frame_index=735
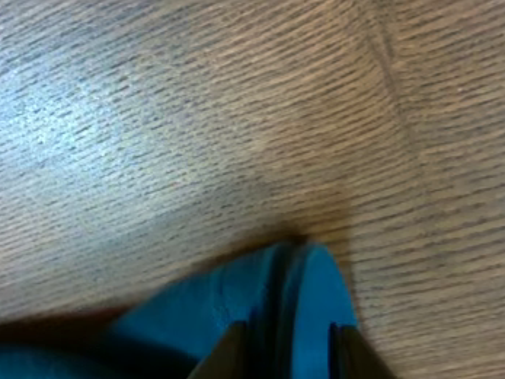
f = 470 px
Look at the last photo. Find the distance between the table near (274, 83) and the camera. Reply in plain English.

The distance from the camera to the table near (274, 83) is 5.1 inches.

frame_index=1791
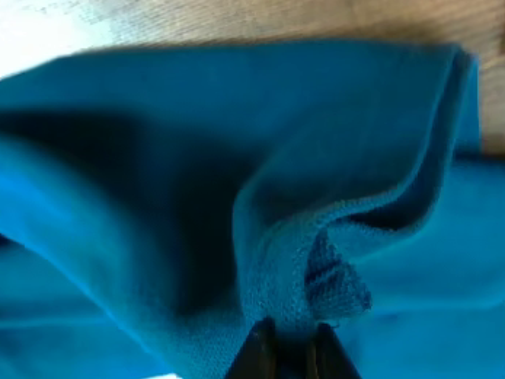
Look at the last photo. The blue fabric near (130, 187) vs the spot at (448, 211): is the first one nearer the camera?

No.

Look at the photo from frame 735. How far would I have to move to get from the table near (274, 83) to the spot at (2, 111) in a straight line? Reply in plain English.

The distance separating the table near (274, 83) and the spot at (2, 111) is roughly 3.4 inches.

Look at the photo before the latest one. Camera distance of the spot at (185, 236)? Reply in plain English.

The spot at (185, 236) has a depth from the camera of 6.1 inches.

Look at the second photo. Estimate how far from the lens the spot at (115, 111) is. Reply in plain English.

Looking through the camera, the spot at (115, 111) is about 9.6 inches away.

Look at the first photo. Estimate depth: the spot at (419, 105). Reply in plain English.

The distance between the lens and the spot at (419, 105) is 4.8 inches.

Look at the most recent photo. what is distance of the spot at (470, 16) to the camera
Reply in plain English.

The distance from the camera to the spot at (470, 16) comes out to 7.6 inches.

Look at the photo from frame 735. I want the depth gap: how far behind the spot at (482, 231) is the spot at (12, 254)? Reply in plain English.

The extra depth of the spot at (12, 254) over the spot at (482, 231) is 1.7 inches.

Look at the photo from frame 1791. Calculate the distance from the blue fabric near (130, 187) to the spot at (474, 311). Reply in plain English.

The 3D distance between the blue fabric near (130, 187) and the spot at (474, 311) comes to 7.2 inches.

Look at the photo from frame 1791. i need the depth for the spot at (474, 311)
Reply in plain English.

From the lens, the spot at (474, 311) is about 8.9 inches away.

